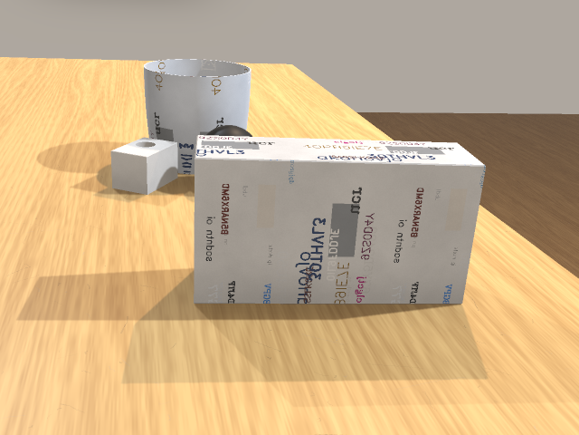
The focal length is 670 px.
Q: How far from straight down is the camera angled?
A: 69°
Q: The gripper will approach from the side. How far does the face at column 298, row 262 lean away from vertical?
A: 0°
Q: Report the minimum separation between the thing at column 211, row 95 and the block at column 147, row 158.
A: 0.010m
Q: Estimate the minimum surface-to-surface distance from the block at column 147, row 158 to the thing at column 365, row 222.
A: 0.178m
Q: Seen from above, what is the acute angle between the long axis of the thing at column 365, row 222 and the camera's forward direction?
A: 83°
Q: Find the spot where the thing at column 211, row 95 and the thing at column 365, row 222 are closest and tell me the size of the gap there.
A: 0.231m
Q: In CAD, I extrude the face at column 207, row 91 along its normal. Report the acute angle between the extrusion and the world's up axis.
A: 89°
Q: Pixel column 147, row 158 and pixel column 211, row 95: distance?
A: 0.103m
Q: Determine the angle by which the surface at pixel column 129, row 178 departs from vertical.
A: 0°
